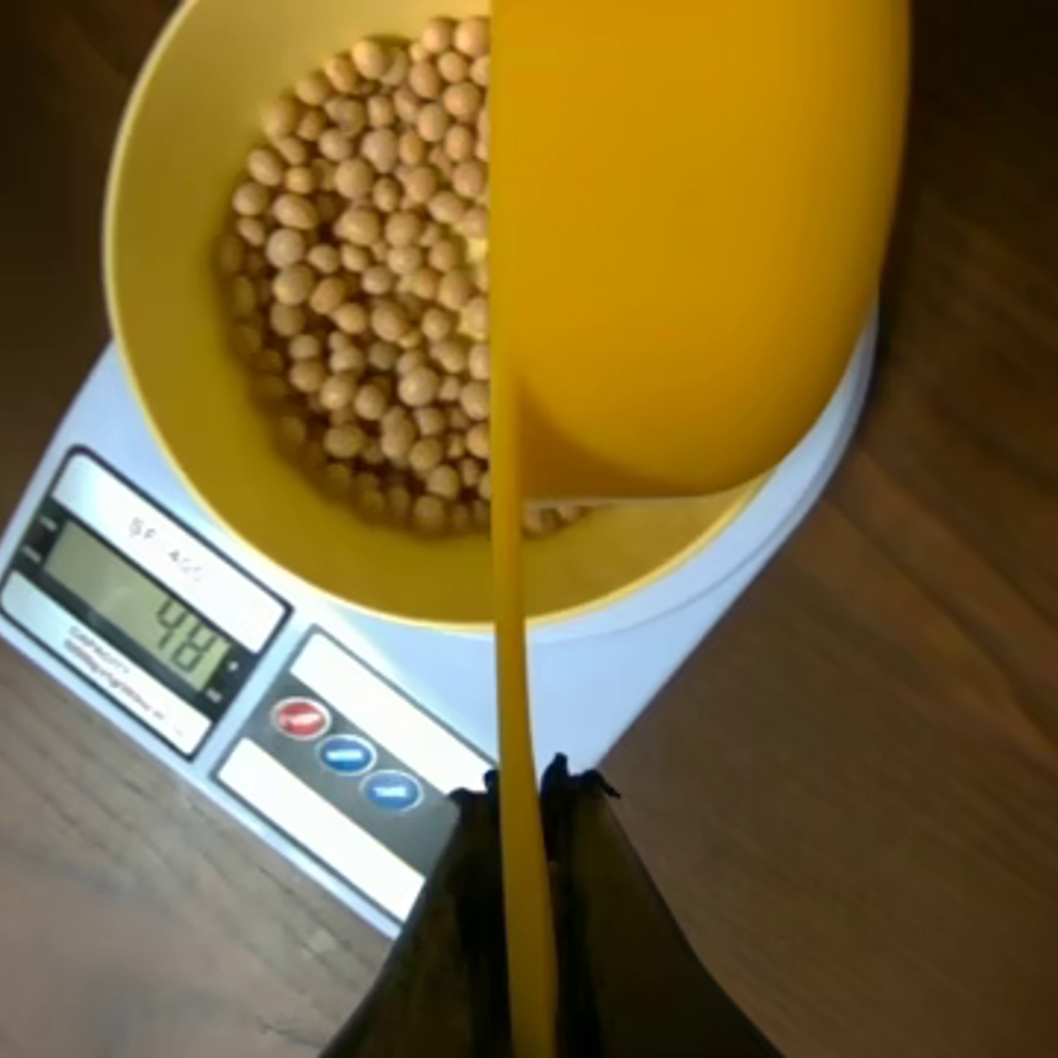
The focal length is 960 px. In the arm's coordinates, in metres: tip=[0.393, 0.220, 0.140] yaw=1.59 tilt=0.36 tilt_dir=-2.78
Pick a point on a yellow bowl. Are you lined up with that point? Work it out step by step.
Yellow bowl: pixel (242, 45)
Going straight down, the gripper lands at: (575, 633)
Offset right in the picture ~ -0.053 m
Offset up in the picture ~ 0.108 m
Picture right, in the arm's axes = (cos(yaw), sin(yaw)) = (cos(1.59), sin(1.59)) = (-0.019, 1.000)
Picture up, in the arm's axes = (-sin(yaw), cos(yaw)) = (-1.000, -0.019)
Move = offset right * picture right + offset up * picture up = -0.053 * (-0.019, 1.000) + 0.108 * (-1.000, -0.019) = (-0.107, -0.055) m
New position = tip + move = (0.393, 0.220) + (-0.107, -0.055) = (0.286, 0.165) m
Length of the move = sqrt((-0.107)**2 + (-0.055)**2) = 0.120 m
Lined up (within 0.02 m)? 0.120 >= 0.02, so no
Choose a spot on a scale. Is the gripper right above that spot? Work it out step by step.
Scale: pixel (310, 706)
Going straight down, the gripper lands at: (575, 633)
Offset right in the picture ~ -0.065 m
Offset up in the picture ~ -0.023 m
Picture right, in the arm's axes = (cos(yaw), sin(yaw)) = (cos(1.59), sin(1.59)) = (-0.019, 1.000)
Picture up, in the arm's axes = (-sin(yaw), cos(yaw)) = (-1.000, -0.019)
Move = offset right * picture right + offset up * picture up = -0.065 * (-0.019, 1.000) + (-0.023) * (-1.000, -0.019) = (0.024, -0.065) m
New position = tip + move = (0.393, 0.220) + (0.024, -0.065) = (0.417, 0.155) m
Length of the move = sqrt(0.024**2 + (-0.065)**2) = 0.069 m
Lined up (within 0.02 m)? 0.069 >= 0.02, so no
